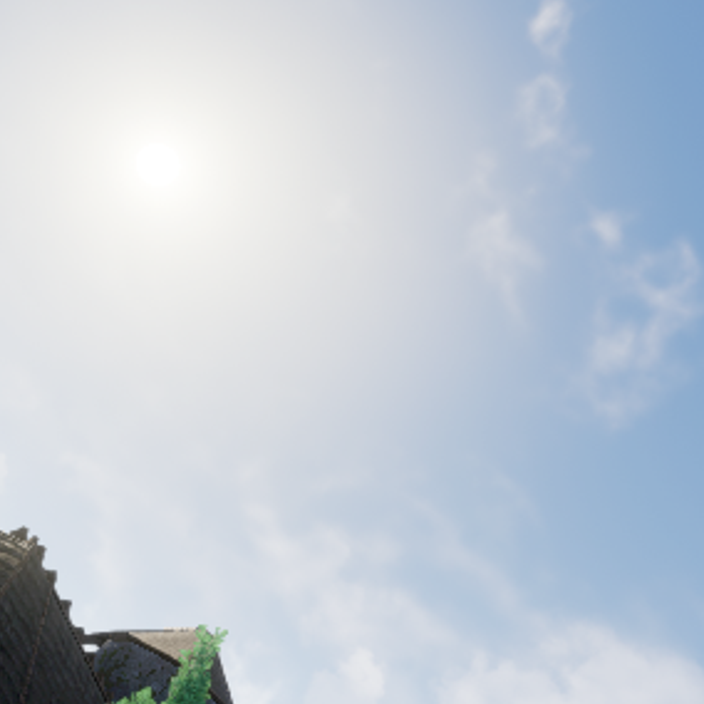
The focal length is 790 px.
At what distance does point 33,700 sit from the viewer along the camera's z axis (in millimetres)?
17707

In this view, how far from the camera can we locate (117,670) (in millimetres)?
27087

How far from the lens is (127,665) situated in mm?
27163

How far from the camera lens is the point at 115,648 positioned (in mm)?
27978
